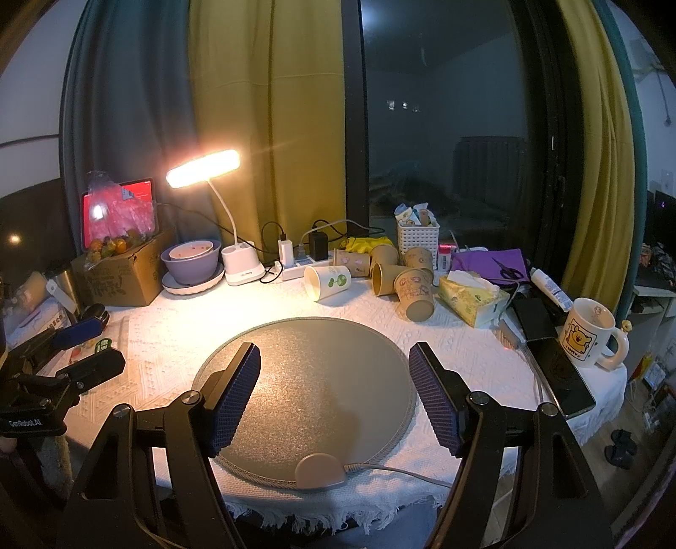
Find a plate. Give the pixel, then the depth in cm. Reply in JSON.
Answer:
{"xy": [195, 287], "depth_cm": 55.0}

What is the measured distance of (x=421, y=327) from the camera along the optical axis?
0.431 m

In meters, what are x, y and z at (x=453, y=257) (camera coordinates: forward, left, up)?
(0.604, -0.297, 0.047)

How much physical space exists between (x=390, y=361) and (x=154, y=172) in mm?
759

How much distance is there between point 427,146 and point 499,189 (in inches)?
15.80

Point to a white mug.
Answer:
(590, 334)

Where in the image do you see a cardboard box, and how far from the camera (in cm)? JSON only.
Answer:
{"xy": [123, 275], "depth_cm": 45.0}

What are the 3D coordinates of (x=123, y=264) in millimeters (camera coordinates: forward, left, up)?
(441, 479, 26)

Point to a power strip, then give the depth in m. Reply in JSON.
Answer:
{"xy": [296, 270], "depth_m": 0.624}

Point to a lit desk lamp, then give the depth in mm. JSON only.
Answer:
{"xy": [203, 168], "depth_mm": 427}

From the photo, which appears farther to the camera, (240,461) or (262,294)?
(262,294)

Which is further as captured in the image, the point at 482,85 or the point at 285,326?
the point at 482,85

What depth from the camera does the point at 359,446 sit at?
238mm

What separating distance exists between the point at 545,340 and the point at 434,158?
72.6cm

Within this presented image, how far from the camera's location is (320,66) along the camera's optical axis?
52.1 cm

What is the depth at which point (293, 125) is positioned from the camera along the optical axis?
1.878ft

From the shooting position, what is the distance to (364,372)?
345 millimetres

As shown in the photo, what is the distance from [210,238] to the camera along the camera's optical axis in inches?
26.04

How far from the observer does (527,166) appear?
845 mm

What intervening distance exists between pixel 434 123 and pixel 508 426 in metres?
0.971

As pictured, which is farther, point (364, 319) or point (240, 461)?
point (364, 319)

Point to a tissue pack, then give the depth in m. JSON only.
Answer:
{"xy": [471, 300], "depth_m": 0.407}

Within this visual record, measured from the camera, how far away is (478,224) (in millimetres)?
961
